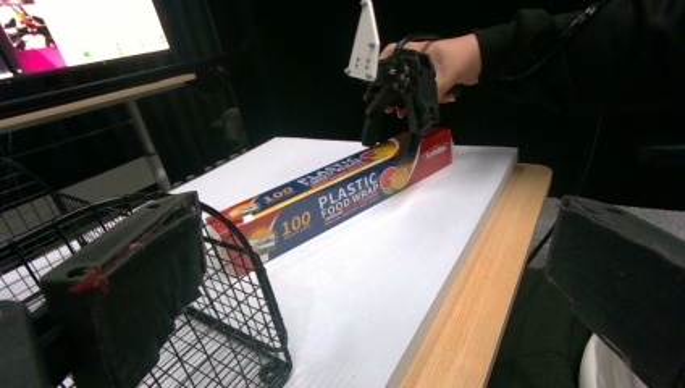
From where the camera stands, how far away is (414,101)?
0.41 meters

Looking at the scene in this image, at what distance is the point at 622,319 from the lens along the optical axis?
0.07 meters

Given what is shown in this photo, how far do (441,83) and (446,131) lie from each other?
0.259 feet

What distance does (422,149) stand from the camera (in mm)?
463

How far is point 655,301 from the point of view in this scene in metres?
0.06

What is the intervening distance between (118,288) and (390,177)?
0.40 metres

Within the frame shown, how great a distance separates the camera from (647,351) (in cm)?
6.4

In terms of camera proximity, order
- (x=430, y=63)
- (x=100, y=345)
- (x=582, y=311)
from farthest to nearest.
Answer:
(x=430, y=63)
(x=582, y=311)
(x=100, y=345)

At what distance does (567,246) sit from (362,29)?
1.240 feet

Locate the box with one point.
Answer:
[323, 201]

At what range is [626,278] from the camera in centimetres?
6.6

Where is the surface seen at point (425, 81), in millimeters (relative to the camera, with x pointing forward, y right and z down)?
(406, 96, -131)

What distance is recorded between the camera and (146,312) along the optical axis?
67 millimetres

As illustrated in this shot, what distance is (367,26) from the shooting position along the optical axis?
39.3 centimetres

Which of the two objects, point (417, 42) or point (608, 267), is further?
point (417, 42)

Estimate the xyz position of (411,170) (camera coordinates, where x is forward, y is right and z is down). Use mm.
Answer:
(462, 90, -31)

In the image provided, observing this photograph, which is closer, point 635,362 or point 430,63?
point 635,362
